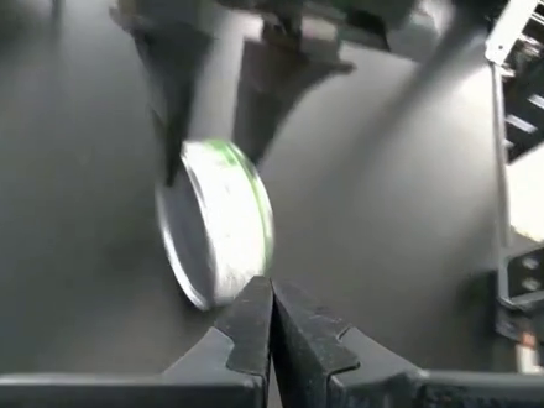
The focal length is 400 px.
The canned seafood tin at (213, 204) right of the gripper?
No.
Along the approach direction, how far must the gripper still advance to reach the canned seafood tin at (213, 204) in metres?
0.061m.
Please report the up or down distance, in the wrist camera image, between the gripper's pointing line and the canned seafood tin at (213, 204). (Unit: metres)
Up by 0.008m.
